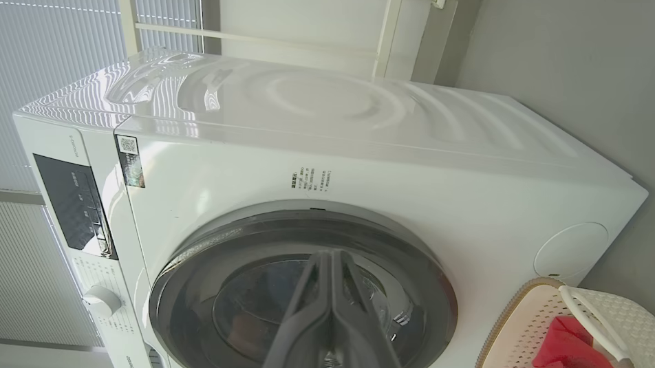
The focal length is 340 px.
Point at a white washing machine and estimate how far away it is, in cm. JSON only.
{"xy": [224, 164], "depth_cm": 40.5}
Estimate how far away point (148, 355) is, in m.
0.620
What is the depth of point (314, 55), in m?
1.131
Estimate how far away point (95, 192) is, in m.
0.443
